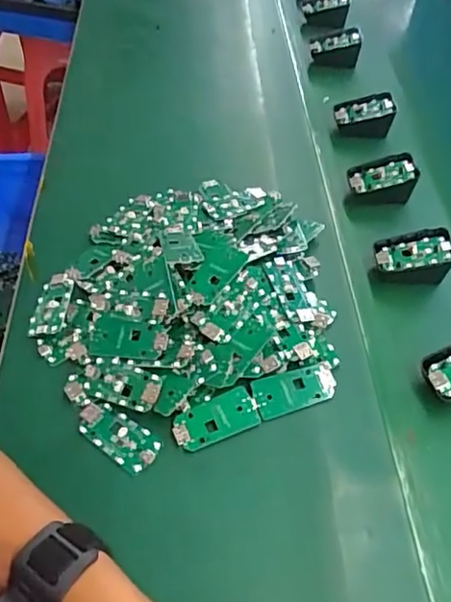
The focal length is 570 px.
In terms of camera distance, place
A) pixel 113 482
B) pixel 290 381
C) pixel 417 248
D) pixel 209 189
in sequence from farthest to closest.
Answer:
1. pixel 209 189
2. pixel 417 248
3. pixel 290 381
4. pixel 113 482

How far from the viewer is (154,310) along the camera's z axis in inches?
17.81

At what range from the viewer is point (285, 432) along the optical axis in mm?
419

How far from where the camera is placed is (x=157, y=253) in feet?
1.628

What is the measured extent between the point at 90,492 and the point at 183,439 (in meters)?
0.073

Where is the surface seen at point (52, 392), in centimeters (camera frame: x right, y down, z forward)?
(-13.4, 7.1, 44.2)

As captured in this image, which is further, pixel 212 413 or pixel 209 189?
pixel 209 189

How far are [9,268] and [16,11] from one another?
670mm

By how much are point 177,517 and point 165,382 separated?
0.313 ft

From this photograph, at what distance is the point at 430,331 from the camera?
54.1 cm

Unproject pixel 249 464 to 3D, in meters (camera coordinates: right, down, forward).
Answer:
(0.017, 0.116, 0.404)

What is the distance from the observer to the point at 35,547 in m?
0.300

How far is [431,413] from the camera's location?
0.469 m

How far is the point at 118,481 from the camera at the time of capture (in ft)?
1.296

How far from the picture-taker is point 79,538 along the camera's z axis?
305 millimetres

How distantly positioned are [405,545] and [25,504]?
0.793ft

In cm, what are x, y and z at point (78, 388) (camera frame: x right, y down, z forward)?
(-11.2, 6.6, 43.4)

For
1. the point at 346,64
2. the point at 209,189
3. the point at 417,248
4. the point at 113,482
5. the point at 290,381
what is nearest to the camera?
the point at 113,482

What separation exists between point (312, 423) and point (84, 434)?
16.8cm

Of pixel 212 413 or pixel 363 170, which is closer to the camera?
pixel 212 413

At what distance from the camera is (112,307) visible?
46.9 centimetres

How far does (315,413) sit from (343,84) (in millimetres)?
524

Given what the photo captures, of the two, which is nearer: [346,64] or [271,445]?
[271,445]
